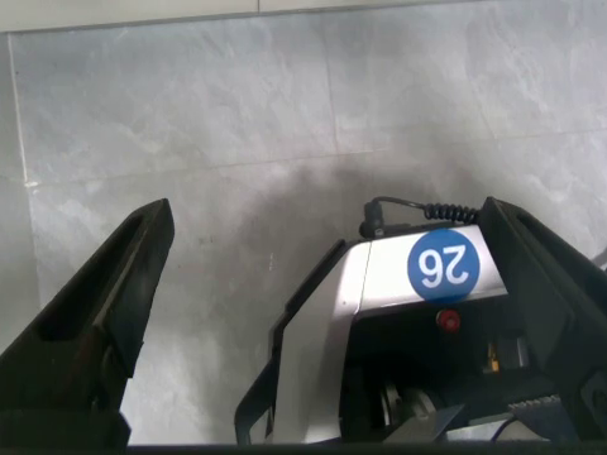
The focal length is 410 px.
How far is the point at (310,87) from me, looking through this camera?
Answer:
Roughly 73.5 cm.
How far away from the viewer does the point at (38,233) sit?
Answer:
Roughly 70.2 cm.
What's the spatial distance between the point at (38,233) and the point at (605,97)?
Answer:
Around 110.6 cm, point to point.
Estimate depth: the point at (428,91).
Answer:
76.2 cm or so.
